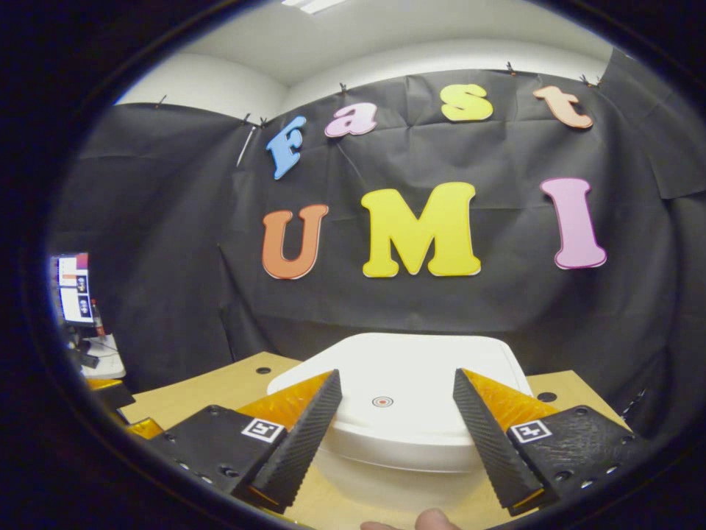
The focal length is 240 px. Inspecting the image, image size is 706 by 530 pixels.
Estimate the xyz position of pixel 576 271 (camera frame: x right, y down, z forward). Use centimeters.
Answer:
(57.0, 1.2, 39.9)

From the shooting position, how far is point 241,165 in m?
1.037

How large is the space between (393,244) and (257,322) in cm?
68.4

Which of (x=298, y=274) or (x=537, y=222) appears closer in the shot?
(x=537, y=222)

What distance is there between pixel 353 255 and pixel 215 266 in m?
0.710

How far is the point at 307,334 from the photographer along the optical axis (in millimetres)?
807

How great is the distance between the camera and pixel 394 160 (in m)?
0.691

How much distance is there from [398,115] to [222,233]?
96.1 centimetres

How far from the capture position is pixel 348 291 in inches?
29.13

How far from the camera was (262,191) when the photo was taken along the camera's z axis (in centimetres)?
97.3

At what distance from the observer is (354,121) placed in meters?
0.796

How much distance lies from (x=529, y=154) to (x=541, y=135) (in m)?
0.117

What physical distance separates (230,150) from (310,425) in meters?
1.350

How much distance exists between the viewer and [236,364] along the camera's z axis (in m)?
0.760

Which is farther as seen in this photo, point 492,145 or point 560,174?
point 492,145

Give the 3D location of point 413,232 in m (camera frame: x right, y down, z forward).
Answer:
(0.171, -0.105, 0.648)

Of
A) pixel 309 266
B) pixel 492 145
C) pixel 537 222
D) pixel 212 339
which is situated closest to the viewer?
pixel 537 222

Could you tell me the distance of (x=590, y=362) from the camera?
1.187 feet

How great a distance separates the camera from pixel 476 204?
1.858 ft

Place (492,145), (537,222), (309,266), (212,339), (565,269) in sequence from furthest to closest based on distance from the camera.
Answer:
(212,339) > (309,266) > (492,145) > (537,222) > (565,269)

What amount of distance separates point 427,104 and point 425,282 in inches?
29.69

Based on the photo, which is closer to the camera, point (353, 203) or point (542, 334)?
point (542, 334)

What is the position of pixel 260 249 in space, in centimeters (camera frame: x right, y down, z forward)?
(-39.4, -7.7, 93.5)
